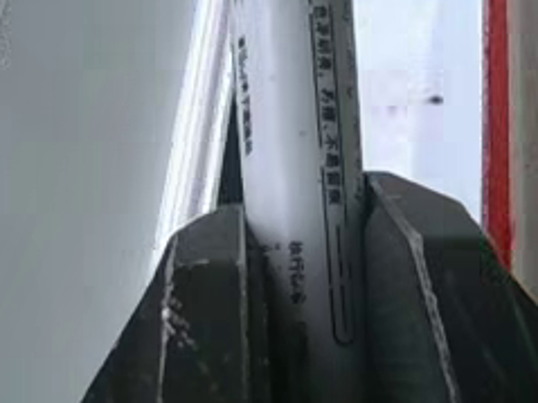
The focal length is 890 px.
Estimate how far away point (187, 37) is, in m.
0.179
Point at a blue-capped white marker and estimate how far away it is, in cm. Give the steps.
Pixel: (289, 88)
Endpoints: (240, 181), (364, 172)
Size in the image = √((364 - 240)² + (181 - 172)²) = 124 px
Actual size ≈ 1.3 cm
Distance = focal length · actual size / size in the image = 890 · 1.3 / 124 = 9.3 cm
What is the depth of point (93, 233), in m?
0.159
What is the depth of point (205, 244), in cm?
8.3
